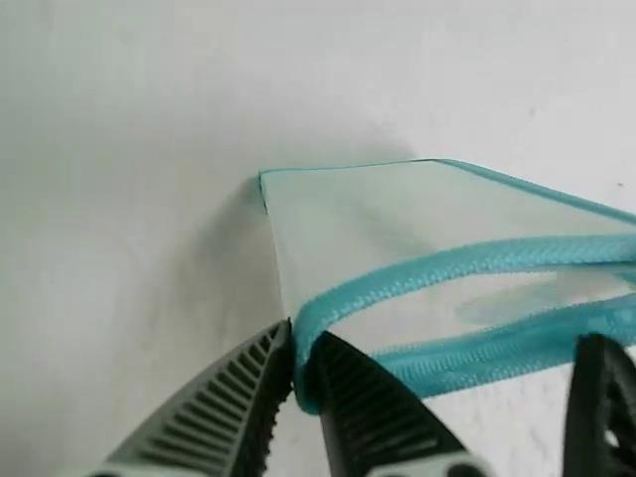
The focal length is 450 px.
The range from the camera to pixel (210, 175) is 12 in.
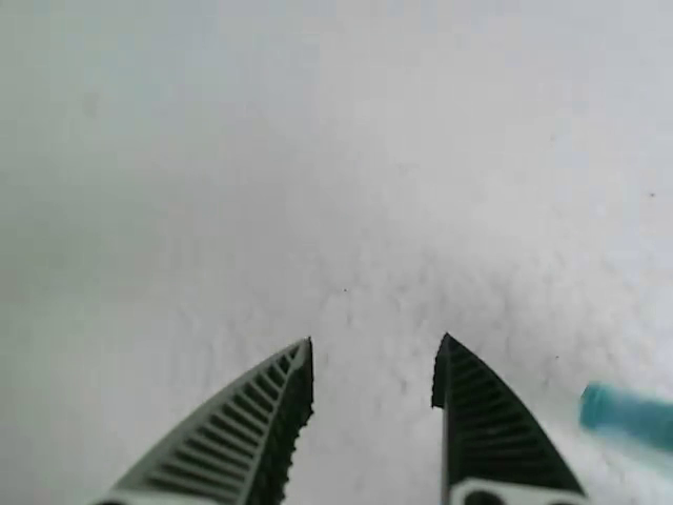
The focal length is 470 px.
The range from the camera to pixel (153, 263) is 13 in.
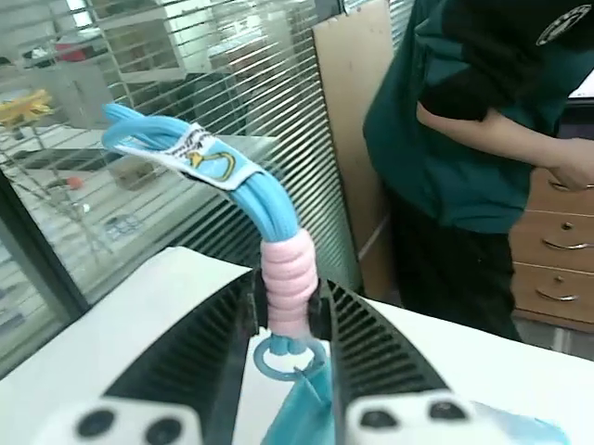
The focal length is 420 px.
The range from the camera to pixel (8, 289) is 24 in.
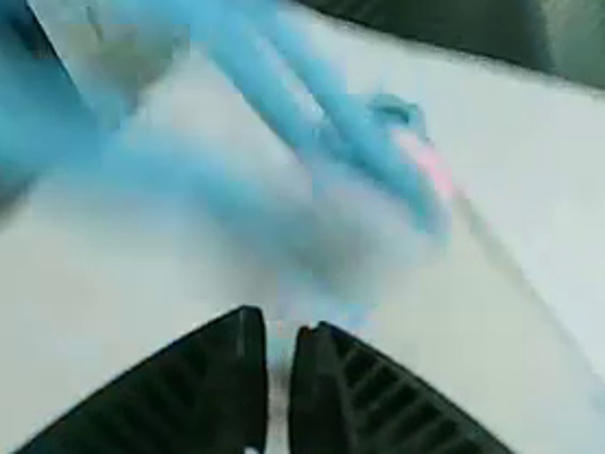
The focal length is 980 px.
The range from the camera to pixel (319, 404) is 5 in.
